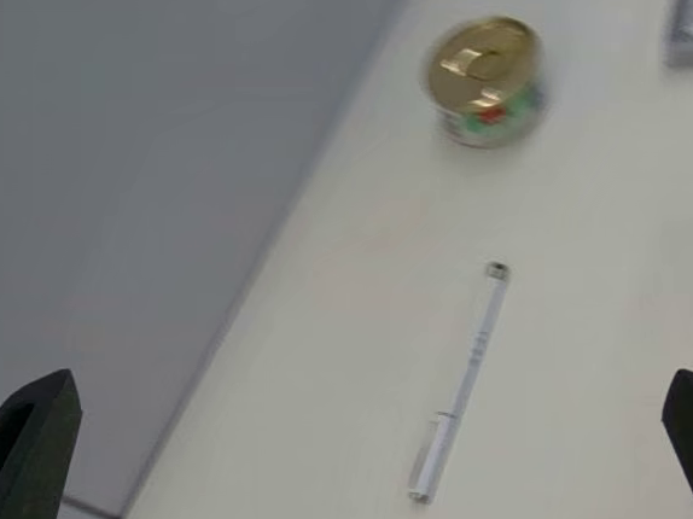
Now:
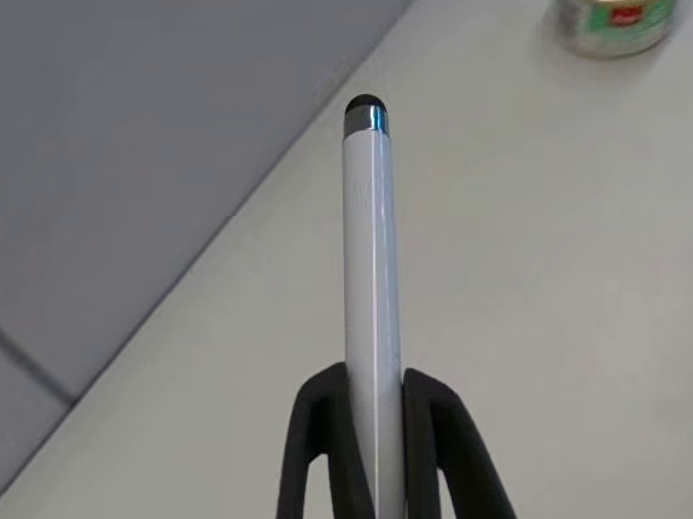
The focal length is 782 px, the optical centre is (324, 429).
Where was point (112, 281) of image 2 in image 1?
[125, 424]
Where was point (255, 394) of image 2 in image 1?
[249, 488]
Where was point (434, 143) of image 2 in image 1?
[362, 249]
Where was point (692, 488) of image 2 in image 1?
[593, 510]
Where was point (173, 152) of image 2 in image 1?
[148, 319]
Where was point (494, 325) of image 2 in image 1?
[424, 398]
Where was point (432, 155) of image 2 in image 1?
[362, 260]
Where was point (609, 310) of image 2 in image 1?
[514, 369]
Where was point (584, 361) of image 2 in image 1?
[498, 416]
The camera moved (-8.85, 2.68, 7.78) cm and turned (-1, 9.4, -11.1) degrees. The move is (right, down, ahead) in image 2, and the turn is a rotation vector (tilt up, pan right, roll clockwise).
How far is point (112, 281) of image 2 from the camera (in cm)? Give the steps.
Match in image 1: (125, 424)
Lens distortion: small
With the camera's turn undone = (125, 424) rotated by (1, -9.4, 11.1) degrees = (-12, 356)
Disparity in x = -12 - 112 = -124 px
Pixels from centre = -12 - 324 = -336 px
Depth = (focal length * move right - pixels from centre * move ahead) / disparity = (782 * (-8.85) - (-336) * 7.78) / (-124) = (-6920.7 - (-2614.08)) / (-124) = -4306.62 / (-124) = 34.7 cm
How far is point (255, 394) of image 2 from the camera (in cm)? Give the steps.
Match in image 1: (249, 488)
Lens distortion: small
With the camera's turn undone = (249, 488) rotated by (1, -9.4, 11.1) degrees = (108, 447)
Disparity in x = 108 - 255 = -147 px
Pixels from centre = 108 - 324 = -216 px
Depth = (focal length * move right - pixels from centre * move ahead) / disparity = (782 * (-8.85) - (-216) * 7.78) / (-147) = (-6920.7 - (-1680.48)) / (-147) = -5240.22 / (-147) = 35.6 cm
